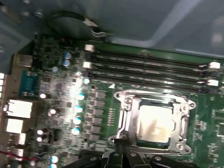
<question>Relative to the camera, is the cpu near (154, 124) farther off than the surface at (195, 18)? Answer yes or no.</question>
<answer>yes</answer>
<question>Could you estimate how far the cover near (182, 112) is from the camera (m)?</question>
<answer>~0.167 m</answer>
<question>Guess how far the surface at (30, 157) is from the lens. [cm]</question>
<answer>~16.6 cm</answer>
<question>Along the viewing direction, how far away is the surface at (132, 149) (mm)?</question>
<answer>~162 mm</answer>
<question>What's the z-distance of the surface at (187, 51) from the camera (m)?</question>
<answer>~0.169 m</answer>
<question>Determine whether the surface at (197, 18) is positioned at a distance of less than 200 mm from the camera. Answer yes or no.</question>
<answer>yes</answer>
